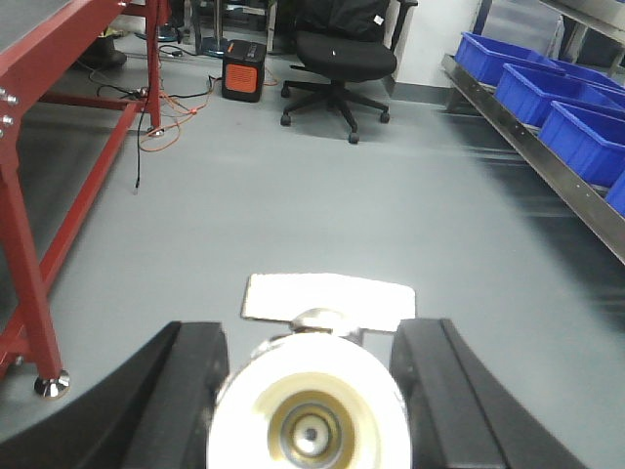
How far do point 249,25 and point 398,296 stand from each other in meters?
3.35

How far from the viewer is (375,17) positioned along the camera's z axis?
2385 mm

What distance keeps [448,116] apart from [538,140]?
2.850ft

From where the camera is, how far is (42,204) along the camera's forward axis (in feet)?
5.48

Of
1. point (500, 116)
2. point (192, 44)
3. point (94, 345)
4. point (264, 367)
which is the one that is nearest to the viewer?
point (264, 367)

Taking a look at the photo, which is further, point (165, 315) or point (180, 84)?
point (180, 84)

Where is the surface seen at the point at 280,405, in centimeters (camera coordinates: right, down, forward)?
(-0.4, 4.0, 10.2)

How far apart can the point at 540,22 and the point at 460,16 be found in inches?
18.46

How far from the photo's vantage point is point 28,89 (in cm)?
86.9

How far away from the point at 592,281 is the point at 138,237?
166.8cm

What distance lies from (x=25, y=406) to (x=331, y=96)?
1.84 metres

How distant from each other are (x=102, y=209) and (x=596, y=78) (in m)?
2.46

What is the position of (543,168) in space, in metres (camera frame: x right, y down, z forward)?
(0.925, -0.169, 1.850)

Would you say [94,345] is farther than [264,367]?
Yes

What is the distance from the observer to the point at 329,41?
7.587 feet

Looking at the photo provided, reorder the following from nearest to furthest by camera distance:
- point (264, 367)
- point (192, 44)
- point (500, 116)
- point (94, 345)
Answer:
point (264, 367)
point (94, 345)
point (500, 116)
point (192, 44)

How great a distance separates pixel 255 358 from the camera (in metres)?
0.11

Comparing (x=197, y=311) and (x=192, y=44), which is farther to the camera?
(x=192, y=44)

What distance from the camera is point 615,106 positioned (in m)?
2.12

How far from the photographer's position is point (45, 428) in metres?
0.07

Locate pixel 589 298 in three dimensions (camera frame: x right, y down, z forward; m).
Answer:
(1.042, 0.309, 1.754)

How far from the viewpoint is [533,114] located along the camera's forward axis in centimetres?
196.8

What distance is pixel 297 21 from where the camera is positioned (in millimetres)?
2441
